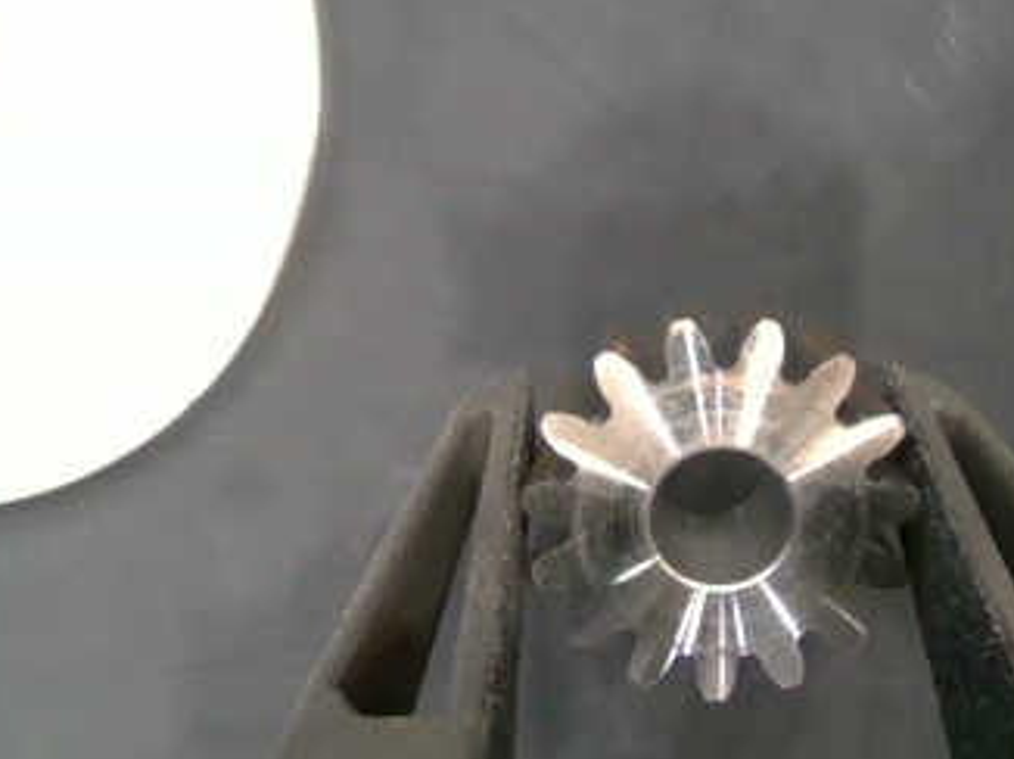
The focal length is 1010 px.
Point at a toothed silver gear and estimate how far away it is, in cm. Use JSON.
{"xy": [720, 505], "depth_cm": 10.7}
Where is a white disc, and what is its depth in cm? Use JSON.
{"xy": [29, 318], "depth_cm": 15.0}
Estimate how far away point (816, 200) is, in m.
0.14
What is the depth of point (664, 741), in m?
0.17
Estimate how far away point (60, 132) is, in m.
0.14
